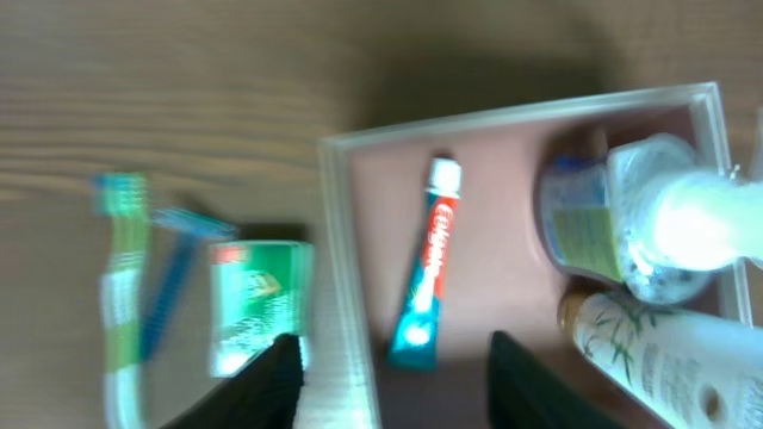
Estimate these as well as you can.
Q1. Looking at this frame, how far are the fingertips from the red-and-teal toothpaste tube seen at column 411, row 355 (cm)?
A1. 19.1

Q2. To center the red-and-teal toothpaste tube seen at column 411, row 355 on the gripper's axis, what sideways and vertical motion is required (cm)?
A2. 2.0 right, 13.7 down

